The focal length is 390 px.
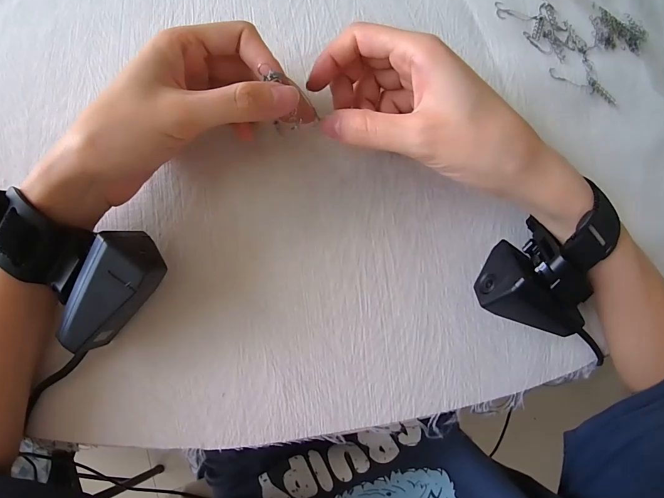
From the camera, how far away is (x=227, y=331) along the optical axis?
0.197m

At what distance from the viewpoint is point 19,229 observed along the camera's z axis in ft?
0.426

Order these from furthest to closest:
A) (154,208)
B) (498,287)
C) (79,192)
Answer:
(154,208), (498,287), (79,192)

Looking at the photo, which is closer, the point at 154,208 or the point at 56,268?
the point at 56,268

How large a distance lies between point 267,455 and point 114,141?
0.342 meters

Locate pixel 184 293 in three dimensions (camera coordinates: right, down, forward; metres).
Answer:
(-0.078, 0.024, 0.196)

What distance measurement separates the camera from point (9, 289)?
0.135 metres

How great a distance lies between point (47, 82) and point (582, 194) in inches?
13.30

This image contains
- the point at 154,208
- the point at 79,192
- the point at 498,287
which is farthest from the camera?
the point at 154,208

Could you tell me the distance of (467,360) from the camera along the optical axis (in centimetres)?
20.9

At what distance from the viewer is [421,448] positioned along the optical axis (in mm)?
329

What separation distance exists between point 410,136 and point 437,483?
288 mm

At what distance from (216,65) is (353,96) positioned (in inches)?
2.95

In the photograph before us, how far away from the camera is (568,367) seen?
21.5cm

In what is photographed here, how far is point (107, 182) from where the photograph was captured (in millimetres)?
151

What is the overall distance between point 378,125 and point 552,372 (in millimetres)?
190

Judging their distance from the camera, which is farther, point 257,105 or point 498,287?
point 498,287

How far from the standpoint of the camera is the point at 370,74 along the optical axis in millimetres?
200

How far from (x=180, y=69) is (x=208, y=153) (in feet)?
0.193

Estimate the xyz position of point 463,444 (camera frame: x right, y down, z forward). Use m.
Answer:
(0.120, 0.166, 0.288)

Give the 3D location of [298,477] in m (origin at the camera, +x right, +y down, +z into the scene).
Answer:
(-0.024, 0.225, 0.331)

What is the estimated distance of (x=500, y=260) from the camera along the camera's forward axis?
0.182 metres

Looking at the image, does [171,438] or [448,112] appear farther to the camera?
[171,438]
